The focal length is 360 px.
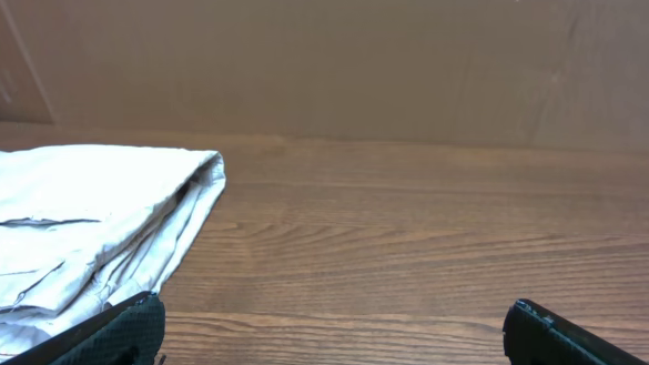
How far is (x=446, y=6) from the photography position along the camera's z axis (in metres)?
0.50

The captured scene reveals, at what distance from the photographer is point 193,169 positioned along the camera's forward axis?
0.41 m

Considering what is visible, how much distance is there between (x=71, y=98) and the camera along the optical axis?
58.8 cm

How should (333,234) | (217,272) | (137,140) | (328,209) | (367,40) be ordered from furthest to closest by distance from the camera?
1. (137,140)
2. (367,40)
3. (328,209)
4. (333,234)
5. (217,272)

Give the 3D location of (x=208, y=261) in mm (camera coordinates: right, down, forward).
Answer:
(-112, 76, 350)

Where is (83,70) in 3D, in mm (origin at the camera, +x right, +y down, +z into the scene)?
(-369, -172, 563)

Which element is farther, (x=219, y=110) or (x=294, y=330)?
(x=219, y=110)

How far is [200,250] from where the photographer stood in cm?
36.3

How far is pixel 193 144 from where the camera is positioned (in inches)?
22.57

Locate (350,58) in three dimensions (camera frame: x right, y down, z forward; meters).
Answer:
(0.039, -0.188, 0.545)

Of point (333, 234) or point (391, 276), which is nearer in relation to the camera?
point (391, 276)

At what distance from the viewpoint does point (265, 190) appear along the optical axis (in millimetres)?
467

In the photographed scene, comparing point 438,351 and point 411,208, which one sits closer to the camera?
point 438,351

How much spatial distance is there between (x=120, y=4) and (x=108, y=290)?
1.366 feet

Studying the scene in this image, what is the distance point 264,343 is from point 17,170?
1.201ft

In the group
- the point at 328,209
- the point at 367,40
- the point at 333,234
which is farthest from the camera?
the point at 367,40

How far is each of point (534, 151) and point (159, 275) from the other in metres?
0.60

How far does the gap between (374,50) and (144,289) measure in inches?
17.03

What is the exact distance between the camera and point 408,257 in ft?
1.20

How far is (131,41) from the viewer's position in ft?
1.76

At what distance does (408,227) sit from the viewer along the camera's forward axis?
41.0 centimetres

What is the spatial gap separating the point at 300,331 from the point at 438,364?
0.356 ft

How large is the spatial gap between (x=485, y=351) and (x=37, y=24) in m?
0.69
